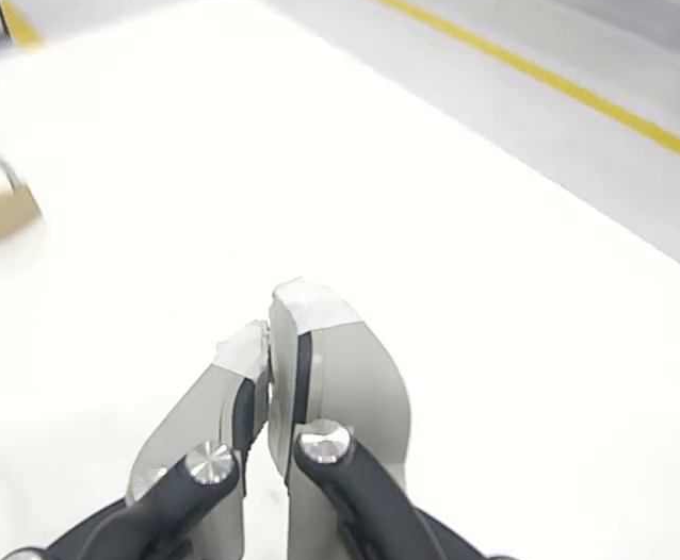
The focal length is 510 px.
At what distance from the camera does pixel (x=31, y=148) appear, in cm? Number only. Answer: 40
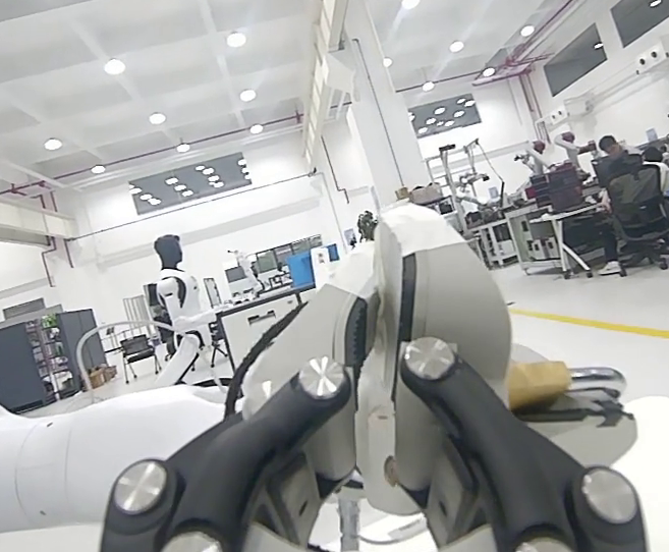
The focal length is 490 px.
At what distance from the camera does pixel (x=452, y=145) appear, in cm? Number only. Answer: 581
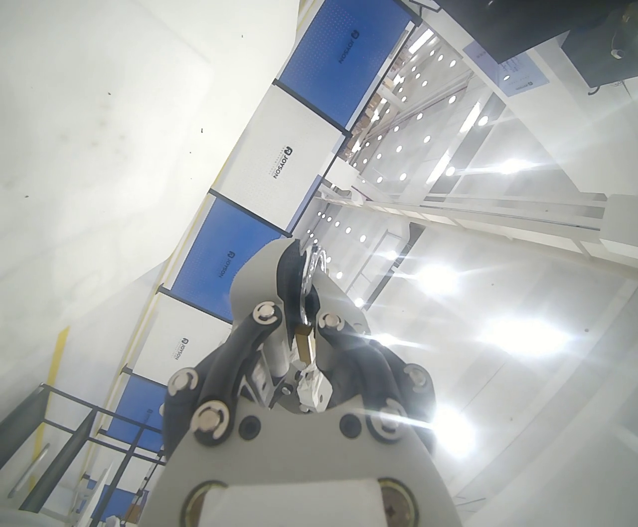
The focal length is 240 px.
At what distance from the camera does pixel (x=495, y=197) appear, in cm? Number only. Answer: 410
